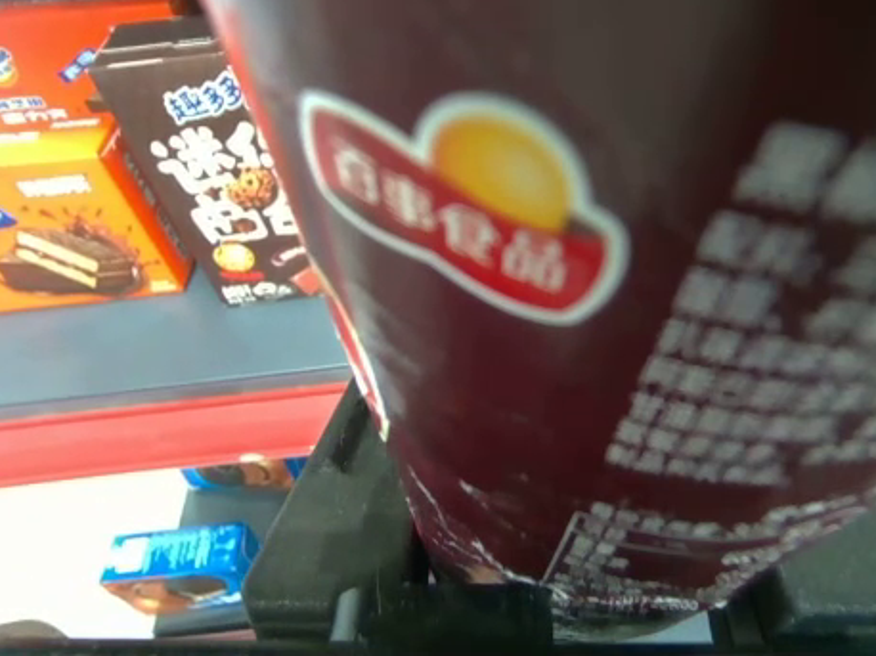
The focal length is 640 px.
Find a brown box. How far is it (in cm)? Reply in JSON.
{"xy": [163, 75], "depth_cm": 26.3}
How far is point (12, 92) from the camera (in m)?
0.44
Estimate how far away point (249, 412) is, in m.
0.34
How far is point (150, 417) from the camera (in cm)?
33.2
